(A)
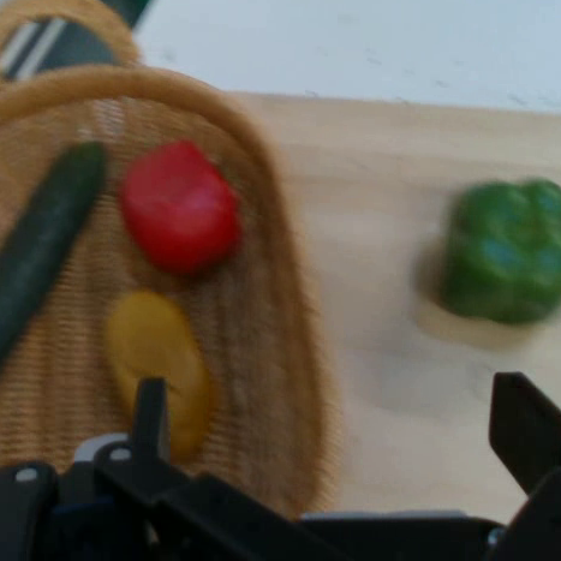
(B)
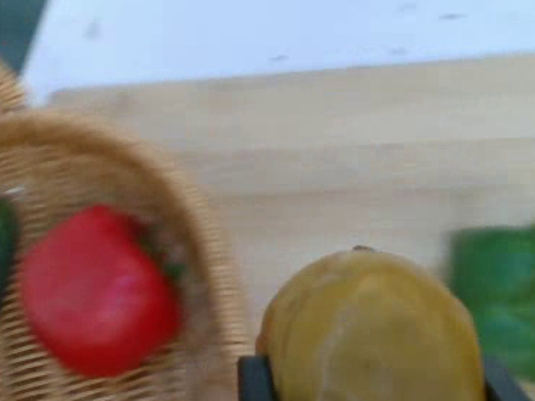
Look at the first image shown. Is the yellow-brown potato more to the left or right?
left

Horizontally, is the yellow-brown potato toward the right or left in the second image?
right

